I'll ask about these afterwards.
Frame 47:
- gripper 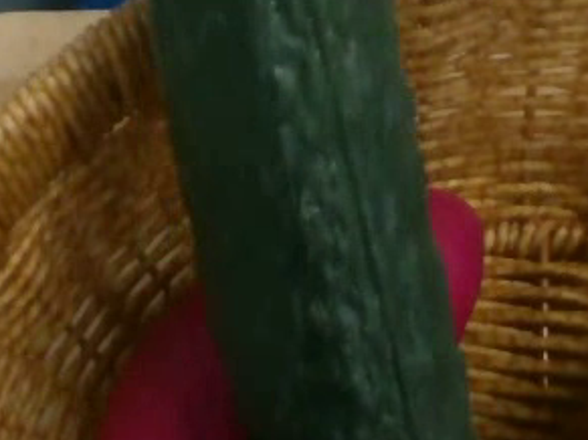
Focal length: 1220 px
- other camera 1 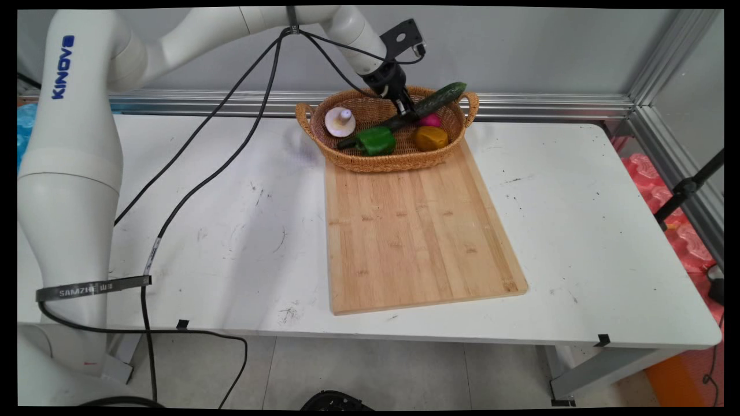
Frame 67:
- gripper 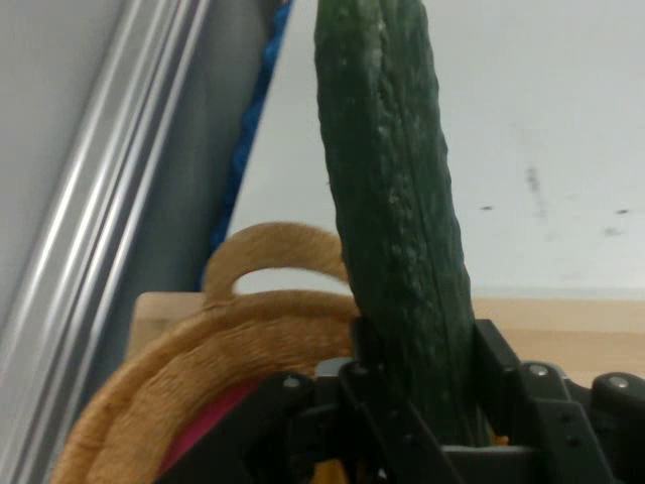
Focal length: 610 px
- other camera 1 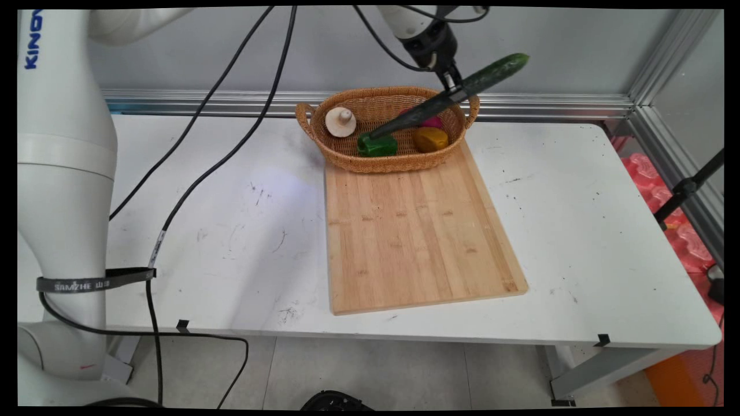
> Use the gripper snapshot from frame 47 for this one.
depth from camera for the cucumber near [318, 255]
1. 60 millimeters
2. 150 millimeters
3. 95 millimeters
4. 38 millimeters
2
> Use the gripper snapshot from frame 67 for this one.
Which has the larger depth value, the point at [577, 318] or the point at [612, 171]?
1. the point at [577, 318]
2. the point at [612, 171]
2
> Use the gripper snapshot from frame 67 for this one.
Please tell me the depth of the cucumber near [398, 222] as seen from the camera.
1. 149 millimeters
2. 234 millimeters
1
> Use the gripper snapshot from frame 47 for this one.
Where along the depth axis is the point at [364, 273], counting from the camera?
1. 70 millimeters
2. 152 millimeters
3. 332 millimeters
2
